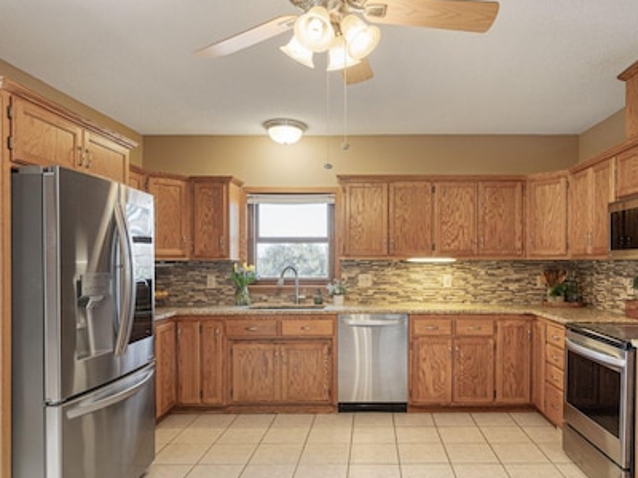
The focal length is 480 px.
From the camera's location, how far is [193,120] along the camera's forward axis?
436 cm

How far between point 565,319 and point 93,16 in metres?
3.42

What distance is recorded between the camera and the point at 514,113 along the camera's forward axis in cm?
389

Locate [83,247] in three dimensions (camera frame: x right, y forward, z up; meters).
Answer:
(-1.05, 2.33, -0.05)

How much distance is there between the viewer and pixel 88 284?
7.70 ft

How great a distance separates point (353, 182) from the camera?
14.6ft

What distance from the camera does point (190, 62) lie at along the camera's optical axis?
3139mm

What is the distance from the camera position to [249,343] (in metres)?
4.12

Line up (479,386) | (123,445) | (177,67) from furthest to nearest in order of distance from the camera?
(479,386)
(177,67)
(123,445)

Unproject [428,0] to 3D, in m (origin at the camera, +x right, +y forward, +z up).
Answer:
(0.38, 1.65, 0.80)

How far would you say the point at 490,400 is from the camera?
3868 mm

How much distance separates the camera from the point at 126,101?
3.91 meters

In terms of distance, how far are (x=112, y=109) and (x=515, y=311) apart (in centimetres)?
369

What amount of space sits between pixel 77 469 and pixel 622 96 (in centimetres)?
409

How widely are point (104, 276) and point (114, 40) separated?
4.40 ft

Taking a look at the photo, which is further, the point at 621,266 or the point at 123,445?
the point at 621,266

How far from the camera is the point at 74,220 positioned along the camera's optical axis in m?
2.28

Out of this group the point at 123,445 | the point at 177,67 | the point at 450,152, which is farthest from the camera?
the point at 450,152

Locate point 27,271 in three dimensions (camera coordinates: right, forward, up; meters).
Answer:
(-1.21, 2.19, -0.15)

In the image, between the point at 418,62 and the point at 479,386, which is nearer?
the point at 418,62

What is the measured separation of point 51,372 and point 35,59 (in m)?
2.00

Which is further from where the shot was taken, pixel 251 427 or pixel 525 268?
pixel 525 268

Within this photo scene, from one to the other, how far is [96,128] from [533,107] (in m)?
3.06
